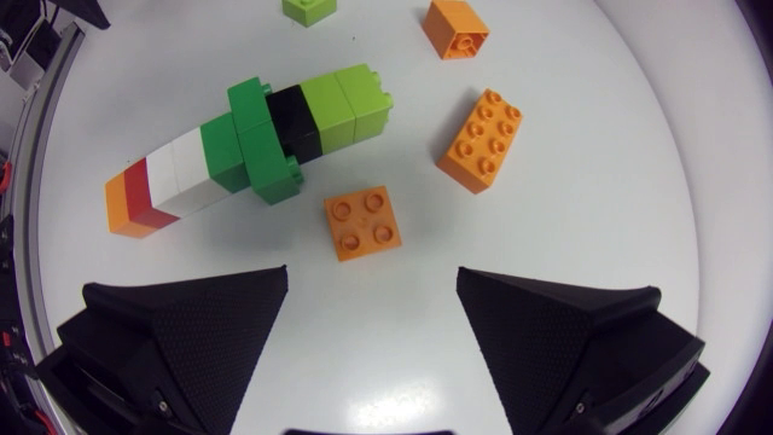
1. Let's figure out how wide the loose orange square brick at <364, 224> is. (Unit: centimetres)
3.2
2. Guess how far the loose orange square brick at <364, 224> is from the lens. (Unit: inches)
5.1
